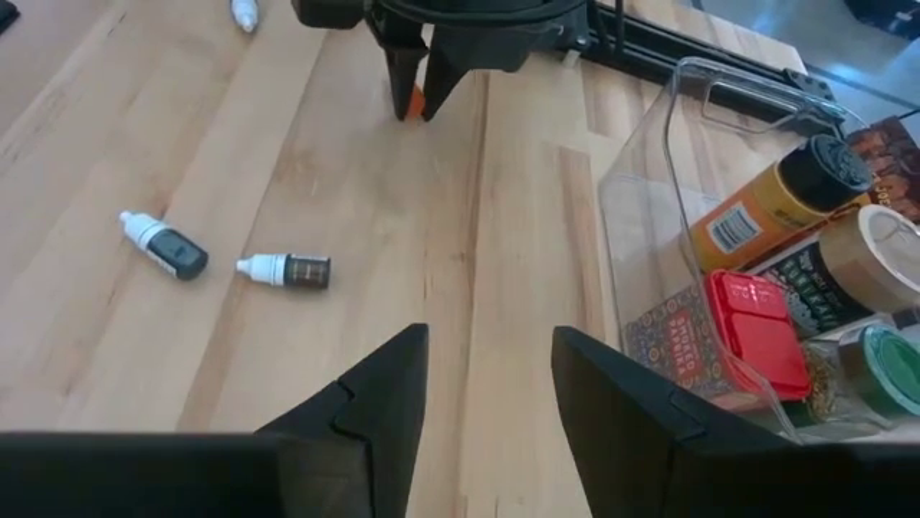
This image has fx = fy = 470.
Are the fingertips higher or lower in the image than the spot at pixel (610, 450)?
Higher
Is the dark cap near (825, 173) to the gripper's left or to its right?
Right
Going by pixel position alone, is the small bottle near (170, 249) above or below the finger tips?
Above
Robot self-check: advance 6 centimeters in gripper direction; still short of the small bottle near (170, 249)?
Yes
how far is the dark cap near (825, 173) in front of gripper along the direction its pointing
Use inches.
7.0 inches
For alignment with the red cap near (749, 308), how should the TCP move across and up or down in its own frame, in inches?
5.5 inches to the right, 2.0 inches down
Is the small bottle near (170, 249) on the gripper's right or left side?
Left
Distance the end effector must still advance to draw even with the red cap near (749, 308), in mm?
118 millimeters
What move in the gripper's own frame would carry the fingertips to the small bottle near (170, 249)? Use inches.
6.2 inches to the left, 0.8 inches down, 5.0 inches forward
